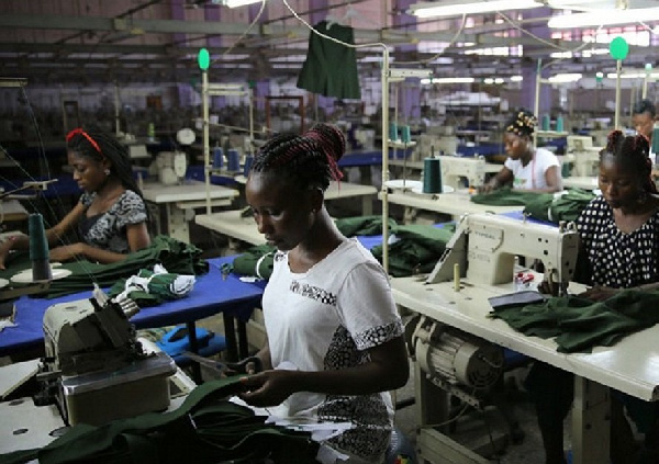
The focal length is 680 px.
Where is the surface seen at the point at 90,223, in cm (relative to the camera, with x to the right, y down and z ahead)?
(-117, -4, 333)

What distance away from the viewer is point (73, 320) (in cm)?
165

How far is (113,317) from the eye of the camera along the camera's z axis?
5.38 feet

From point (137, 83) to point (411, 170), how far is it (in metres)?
6.13

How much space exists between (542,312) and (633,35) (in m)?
8.02

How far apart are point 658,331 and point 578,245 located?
393 millimetres

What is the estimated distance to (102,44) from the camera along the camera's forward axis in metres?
7.65

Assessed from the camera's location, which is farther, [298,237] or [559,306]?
[559,306]

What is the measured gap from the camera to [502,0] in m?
3.03

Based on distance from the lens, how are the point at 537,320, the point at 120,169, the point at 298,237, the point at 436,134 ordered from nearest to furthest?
the point at 298,237 → the point at 537,320 → the point at 120,169 → the point at 436,134

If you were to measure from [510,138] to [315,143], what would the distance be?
382cm

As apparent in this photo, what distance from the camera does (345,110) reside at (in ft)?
37.4

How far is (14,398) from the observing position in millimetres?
1877

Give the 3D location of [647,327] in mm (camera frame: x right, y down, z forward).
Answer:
(1043, 313, 2225)

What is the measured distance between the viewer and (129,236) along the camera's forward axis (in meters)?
3.28

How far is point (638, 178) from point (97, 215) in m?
2.45

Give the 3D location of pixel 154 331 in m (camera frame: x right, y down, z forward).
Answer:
(-0.86, 0.49, 3.34)

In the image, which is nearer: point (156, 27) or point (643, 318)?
point (643, 318)

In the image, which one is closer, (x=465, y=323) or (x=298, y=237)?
(x=298, y=237)

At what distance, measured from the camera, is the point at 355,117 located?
11.5 meters

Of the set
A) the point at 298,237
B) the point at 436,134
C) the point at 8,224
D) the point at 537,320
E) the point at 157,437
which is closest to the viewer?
the point at 157,437

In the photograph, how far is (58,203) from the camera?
21.6ft

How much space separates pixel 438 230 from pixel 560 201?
1.32 metres
